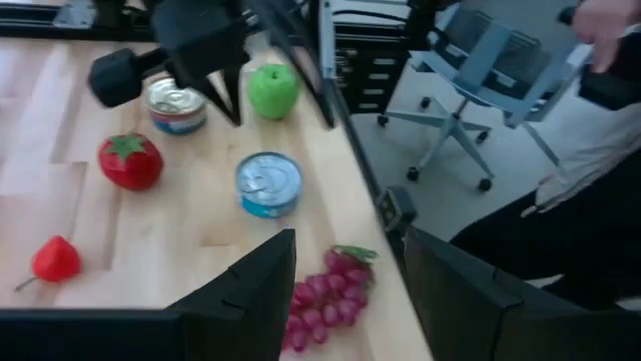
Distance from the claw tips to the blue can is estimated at 0.307 m.
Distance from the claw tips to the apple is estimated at 0.401 m.
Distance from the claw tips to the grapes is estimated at 0.237 m.
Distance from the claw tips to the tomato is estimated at 0.339 m.
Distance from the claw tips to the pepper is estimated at 0.335 m.
